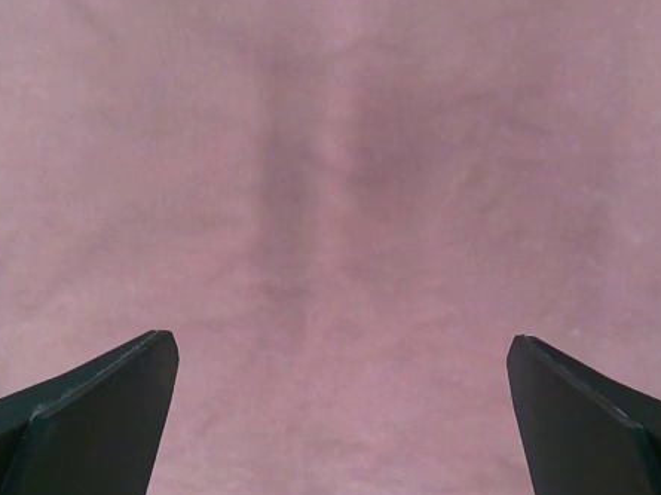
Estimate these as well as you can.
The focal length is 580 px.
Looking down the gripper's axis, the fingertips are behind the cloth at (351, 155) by 12.9cm.
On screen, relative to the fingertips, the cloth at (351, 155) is higher.
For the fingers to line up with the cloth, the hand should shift 0.4cm right.
